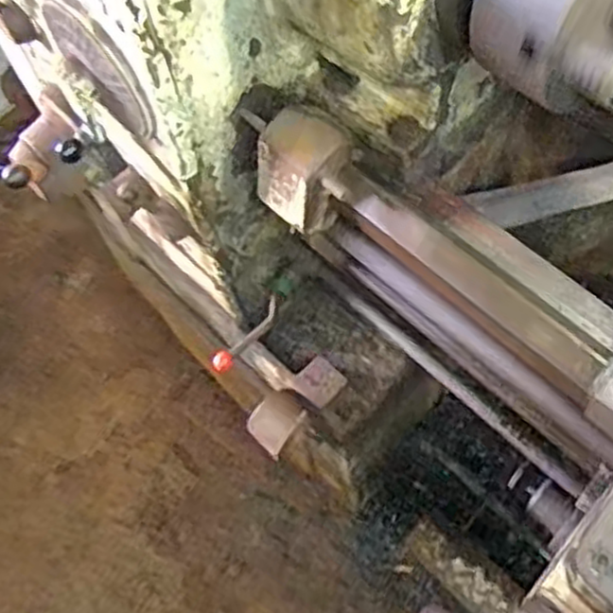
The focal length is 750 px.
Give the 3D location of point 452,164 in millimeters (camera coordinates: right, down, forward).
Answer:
(178, -173, 886)

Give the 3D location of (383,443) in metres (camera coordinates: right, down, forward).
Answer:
(0.137, 0.228, 1.342)

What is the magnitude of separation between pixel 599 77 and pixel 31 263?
1622mm

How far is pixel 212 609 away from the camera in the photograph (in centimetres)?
151.7

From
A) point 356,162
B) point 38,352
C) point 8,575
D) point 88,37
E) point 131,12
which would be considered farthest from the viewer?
point 38,352

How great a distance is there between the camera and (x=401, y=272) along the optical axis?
87.5cm

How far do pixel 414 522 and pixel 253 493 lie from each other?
337 millimetres

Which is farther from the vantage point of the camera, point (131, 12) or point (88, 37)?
point (88, 37)

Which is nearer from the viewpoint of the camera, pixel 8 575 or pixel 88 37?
pixel 88 37

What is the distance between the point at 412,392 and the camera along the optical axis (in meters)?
1.29

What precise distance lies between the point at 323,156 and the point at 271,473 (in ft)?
3.01

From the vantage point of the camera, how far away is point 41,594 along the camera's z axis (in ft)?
5.22

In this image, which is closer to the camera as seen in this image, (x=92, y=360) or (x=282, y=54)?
(x=282, y=54)

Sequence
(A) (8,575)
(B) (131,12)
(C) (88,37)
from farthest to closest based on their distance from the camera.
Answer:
(A) (8,575) → (C) (88,37) → (B) (131,12)

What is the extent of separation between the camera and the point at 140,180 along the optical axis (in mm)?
975

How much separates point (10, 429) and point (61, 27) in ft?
3.75

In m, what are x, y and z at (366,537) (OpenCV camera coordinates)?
(0.119, 0.420, 1.484)

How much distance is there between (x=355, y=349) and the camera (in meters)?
1.17

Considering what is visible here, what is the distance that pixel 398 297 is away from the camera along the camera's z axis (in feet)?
3.03

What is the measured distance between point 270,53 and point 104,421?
1.10 meters

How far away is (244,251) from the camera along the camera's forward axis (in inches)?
39.57

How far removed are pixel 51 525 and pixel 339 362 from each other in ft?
2.68

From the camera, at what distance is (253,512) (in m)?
1.56
